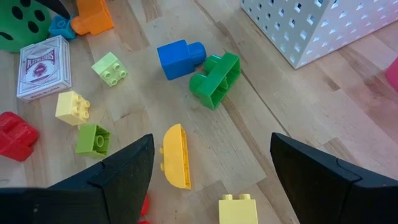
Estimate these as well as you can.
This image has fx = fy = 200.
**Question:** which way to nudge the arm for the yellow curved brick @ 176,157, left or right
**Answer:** left

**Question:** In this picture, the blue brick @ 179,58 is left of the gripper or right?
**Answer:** left

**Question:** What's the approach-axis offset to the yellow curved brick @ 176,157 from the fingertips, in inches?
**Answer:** 2.9in

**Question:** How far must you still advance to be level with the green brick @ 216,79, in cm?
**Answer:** 13.0cm

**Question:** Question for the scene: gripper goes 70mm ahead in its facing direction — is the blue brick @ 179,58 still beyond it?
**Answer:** yes

